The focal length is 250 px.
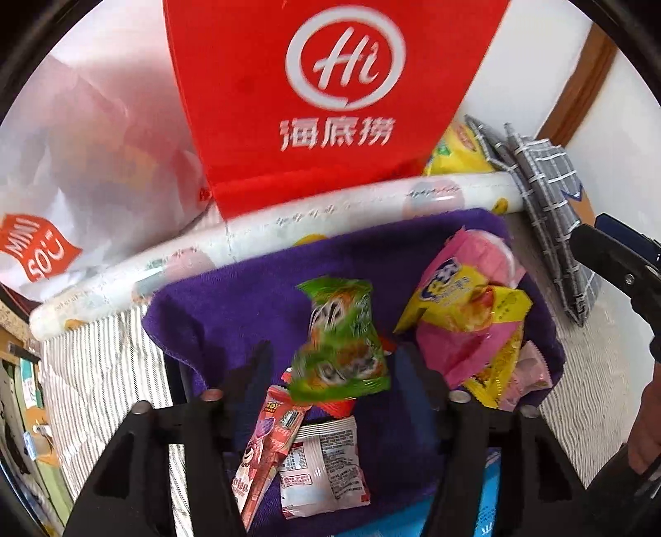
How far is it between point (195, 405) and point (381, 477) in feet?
0.512

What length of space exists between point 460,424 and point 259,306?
16.9 centimetres

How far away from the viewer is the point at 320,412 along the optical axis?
16.8 cm

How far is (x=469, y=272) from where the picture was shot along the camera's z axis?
157mm

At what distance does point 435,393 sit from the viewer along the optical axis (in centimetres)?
7.6

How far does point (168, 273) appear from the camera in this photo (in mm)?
163

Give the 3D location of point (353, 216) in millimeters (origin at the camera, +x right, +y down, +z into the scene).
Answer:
(15, -53, 203)

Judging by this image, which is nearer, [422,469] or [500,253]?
[422,469]

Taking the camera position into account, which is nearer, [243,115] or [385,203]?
[243,115]

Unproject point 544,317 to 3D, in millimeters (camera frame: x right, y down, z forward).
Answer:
(212, 36, 193)

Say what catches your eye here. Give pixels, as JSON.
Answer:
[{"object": "striped sheet", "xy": [103, 372]}]

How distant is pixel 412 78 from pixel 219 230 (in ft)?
0.626

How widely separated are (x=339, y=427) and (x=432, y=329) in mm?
95

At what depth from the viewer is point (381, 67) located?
0.130 m

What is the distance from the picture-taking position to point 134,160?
134 mm

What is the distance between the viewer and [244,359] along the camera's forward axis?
0.592 ft

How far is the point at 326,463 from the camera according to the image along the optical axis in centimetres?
14.1

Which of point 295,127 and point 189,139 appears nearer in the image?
point 295,127
